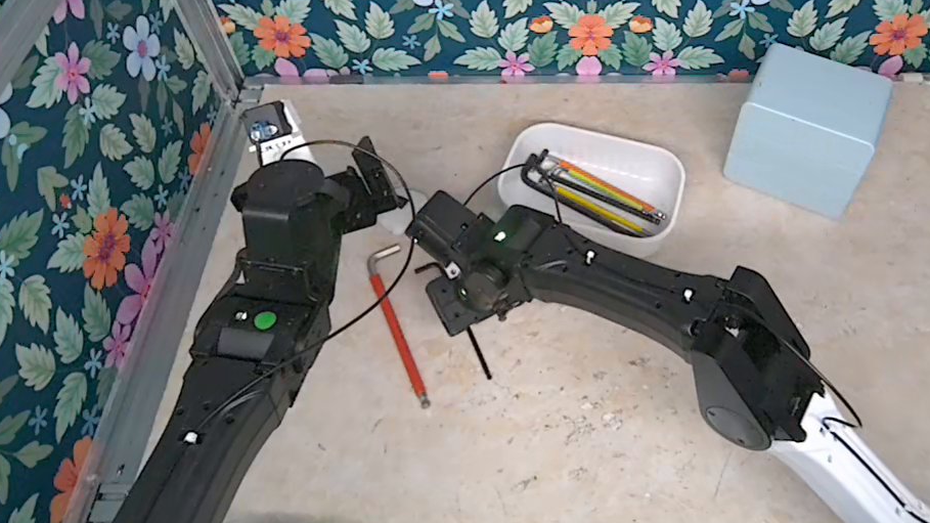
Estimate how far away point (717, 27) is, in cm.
119.1
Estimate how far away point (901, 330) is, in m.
0.956
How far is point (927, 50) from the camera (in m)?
1.232
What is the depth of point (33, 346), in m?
0.822
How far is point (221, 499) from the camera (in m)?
0.477
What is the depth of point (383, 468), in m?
0.852
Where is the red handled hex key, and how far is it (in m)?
(375, 280), 0.994 m
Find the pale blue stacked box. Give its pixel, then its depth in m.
(811, 131), 0.949 m
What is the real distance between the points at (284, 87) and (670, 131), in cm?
63.3
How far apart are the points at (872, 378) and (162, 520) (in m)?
0.786
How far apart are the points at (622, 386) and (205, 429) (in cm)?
53.5
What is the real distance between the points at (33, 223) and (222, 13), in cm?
44.9
